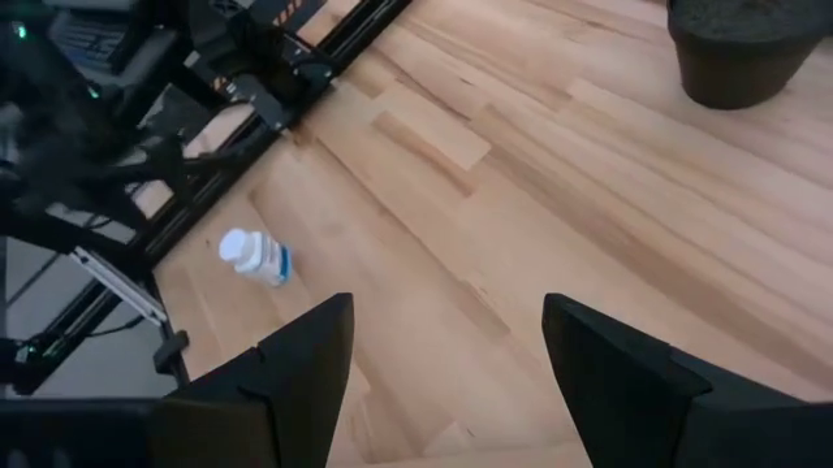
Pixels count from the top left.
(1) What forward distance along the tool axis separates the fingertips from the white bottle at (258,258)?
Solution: Around 35.1 centimeters to go.
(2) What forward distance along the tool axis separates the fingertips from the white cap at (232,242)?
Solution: Around 34.9 centimeters to go.
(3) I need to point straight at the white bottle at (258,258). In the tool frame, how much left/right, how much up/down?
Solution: In the gripper's frame, pointing the fingers straight at the white bottle at (258,258) calls for a shift of 19.0 centimeters to the left and 13.8 centimeters down.
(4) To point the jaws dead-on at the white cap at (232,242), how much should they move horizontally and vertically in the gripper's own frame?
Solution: The sideways and vertical offset from the gripper's axis to the white cap at (232,242) is 21.7 centimeters to the left and 11.8 centimeters down.
